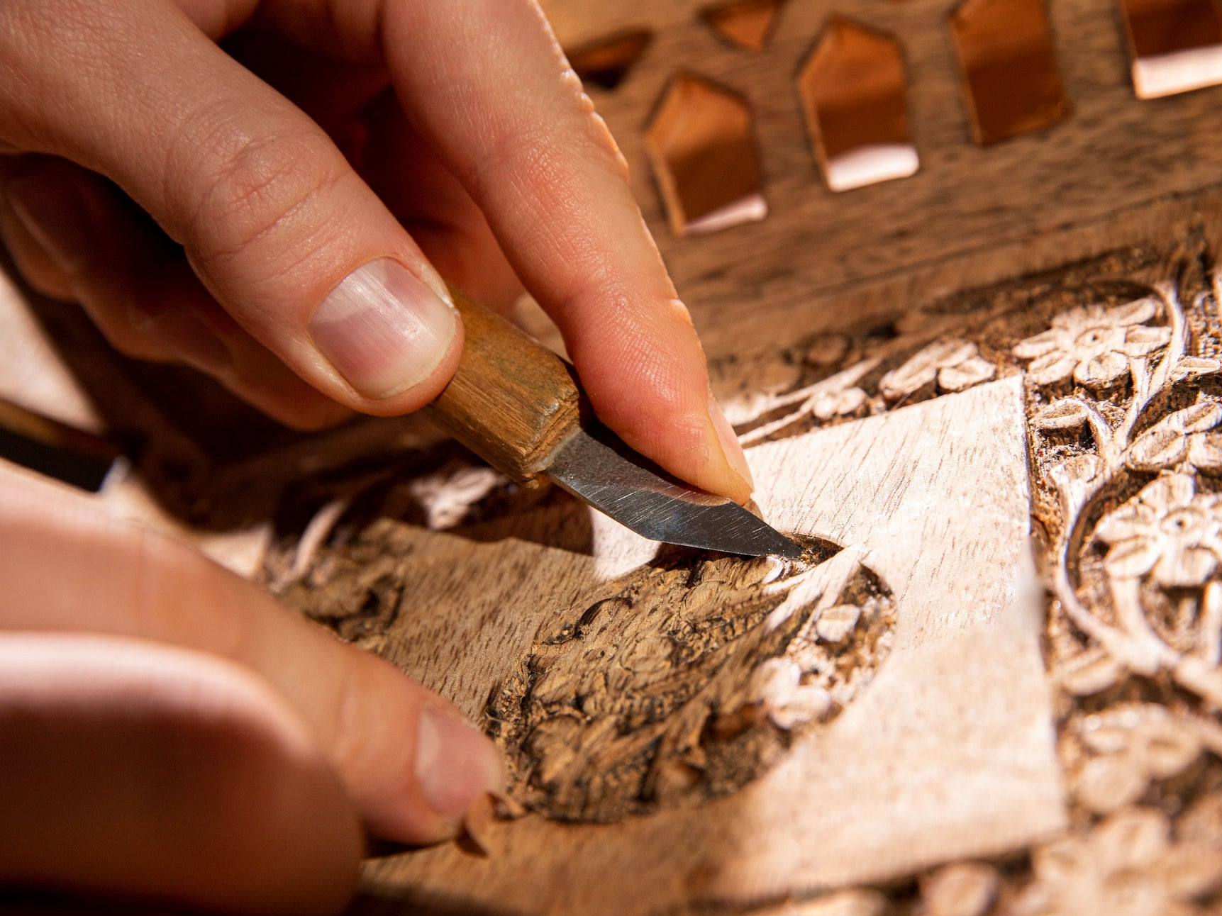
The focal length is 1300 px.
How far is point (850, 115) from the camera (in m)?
0.206
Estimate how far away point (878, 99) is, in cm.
20.7
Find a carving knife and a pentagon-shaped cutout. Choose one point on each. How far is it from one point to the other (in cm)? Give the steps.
Carving knife: at (577, 446), depth: about 14.7 cm
Pentagon-shaped cutout: at (857, 107), depth: about 20.7 cm
Gap in the image plane: about 6.7 cm
Depth gap = 20.7 - 14.7 = 6.0 cm
Straight-line distance = sqrt(gap in the image plane^2 + depth gap^2) = sqrt(6.7^2 + 6.0^2) = 9.0 cm
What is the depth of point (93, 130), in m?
0.140
